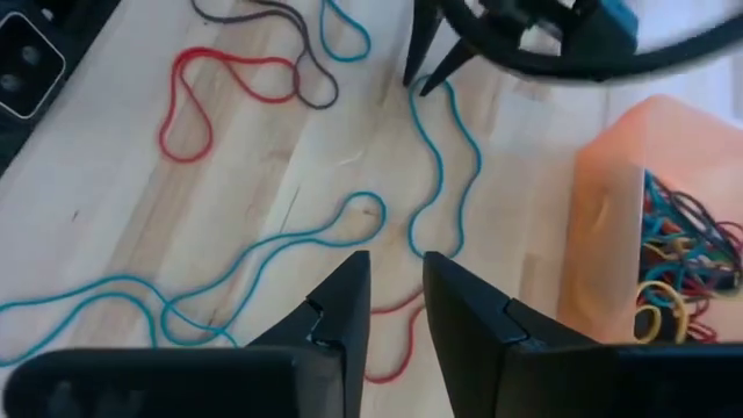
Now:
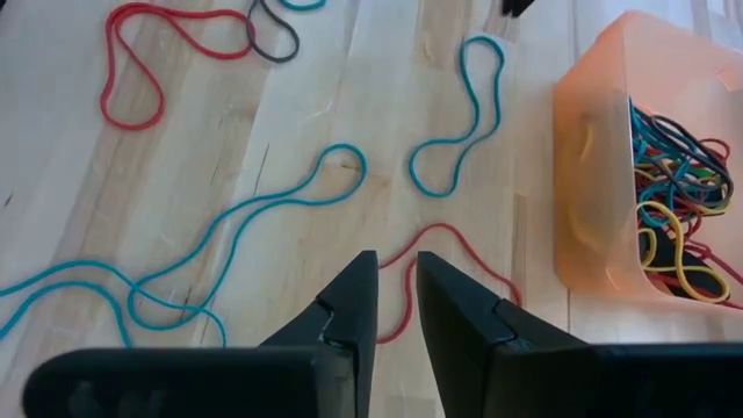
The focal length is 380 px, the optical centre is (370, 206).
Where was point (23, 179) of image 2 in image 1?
[89, 198]
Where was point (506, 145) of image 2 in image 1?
[523, 206]
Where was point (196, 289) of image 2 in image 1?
[220, 313]
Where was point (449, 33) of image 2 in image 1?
[481, 92]
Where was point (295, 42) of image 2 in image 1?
[335, 91]
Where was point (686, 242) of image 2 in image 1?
[691, 323]
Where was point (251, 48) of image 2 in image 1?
[294, 94]
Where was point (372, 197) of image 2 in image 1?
[387, 244]
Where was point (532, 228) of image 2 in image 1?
[538, 289]
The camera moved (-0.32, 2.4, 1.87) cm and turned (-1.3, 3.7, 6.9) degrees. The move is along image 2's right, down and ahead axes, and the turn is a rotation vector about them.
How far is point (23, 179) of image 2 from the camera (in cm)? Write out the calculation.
Same point in image 1: (89, 198)
Lens distortion: small
With the camera's turn undone = (89, 198) rotated by (1.3, -3.7, -6.9) degrees = (50, 226)
Parallax in y = 226 − 179 = 47 px
Pixels from centre = 226 − 206 = 20 px
Depth = (focal length × move down − pixels from centre × move ahead) / parallax = (380 × 2.4 − 20 × 1.87) / 47 = (912 − 37.4) / 47 = 874.6 / 47 = 18.6 cm
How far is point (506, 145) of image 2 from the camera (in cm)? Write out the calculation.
Same point in image 1: (523, 206)
Lens distortion: small
With the camera's turn undone = (523, 206) rotated by (1.3, -3.7, -6.9) degrees = (494, 181)
Parallax in y = 181 − 145 = 36 px
Pixels from centre = 181 − 206 = -25 px
Depth = (focal length × move down − pixels from centre × move ahead) / parallax = (380 × 2.4 − (-25) × 1.87) / 36 = (912 − (-46.75)) / 36 = 958.75 / 36 = 26.6 cm
